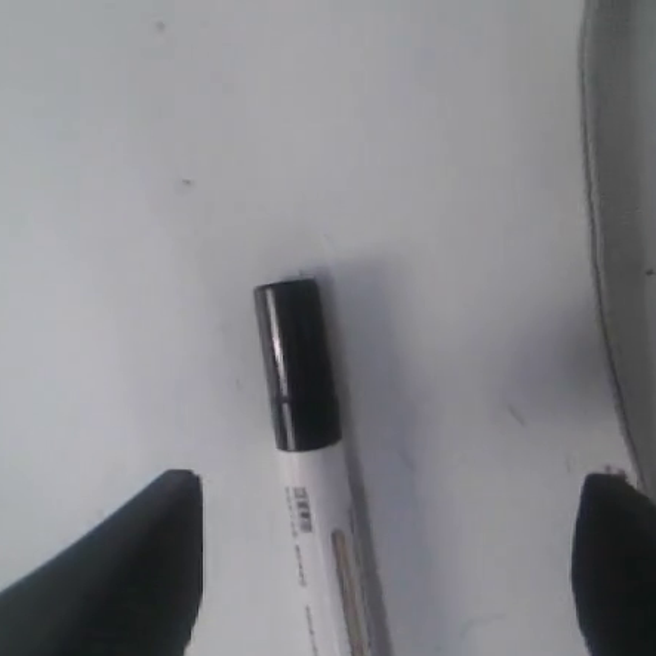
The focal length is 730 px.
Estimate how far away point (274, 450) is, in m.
0.162
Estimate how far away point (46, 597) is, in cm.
7.7
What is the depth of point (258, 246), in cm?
15.7
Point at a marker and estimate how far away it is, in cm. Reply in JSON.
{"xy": [316, 489], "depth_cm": 15.6}
